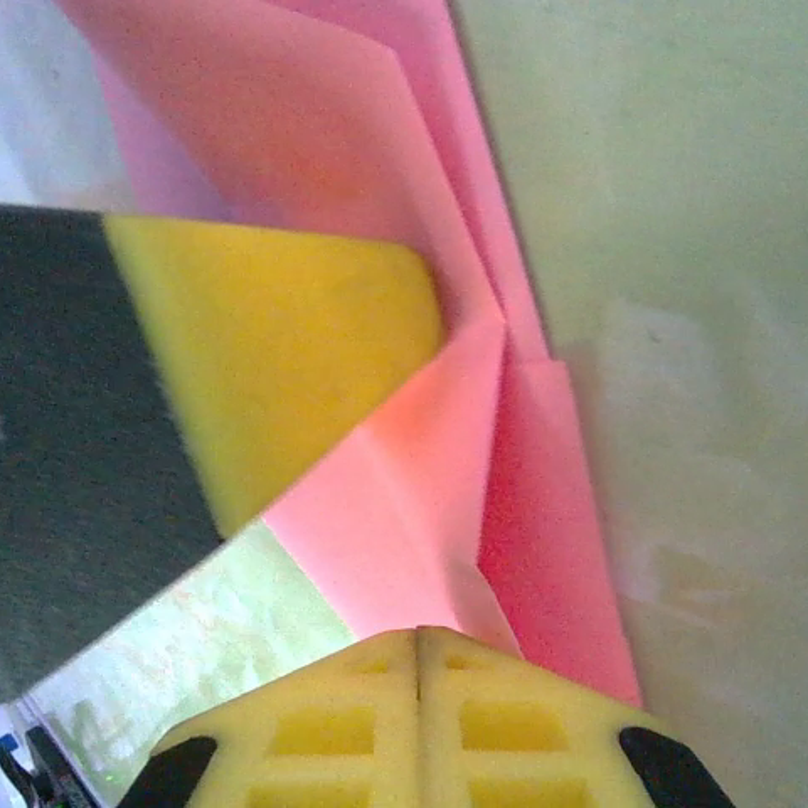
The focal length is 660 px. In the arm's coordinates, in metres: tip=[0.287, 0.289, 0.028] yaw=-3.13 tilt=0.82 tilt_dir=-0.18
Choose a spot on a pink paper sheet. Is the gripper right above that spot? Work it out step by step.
Pink paper sheet: at (327, 113)
Going straight down, the gripper lands at: (485, 617)
Error right in the picture ≈ -0.029 m
Error up in the picture ≈ 0.076 m
Picture right, in the arm's axes = (cos(yaw), sin(yaw)) = (cos(-3.13), sin(-3.13)) = (-1.000, -0.012)
Picture up, in the arm's axes = (-sin(yaw), cos(yaw)) = (0.012, -1.000)
Move = error right × picture right + error up × picture up = -0.029 × (-1.000, -0.012) + 0.076 × (0.012, -1.000) = (0.030, -0.076) m
New position = tip + move = (0.287, 0.289) + (0.030, -0.076) = (0.317, 0.213) m
Distance to move = √(0.030² + (-0.076)²) = 0.082 m
Lined up (within 0.02 m)? 0.082 ≥ 0.02, so no
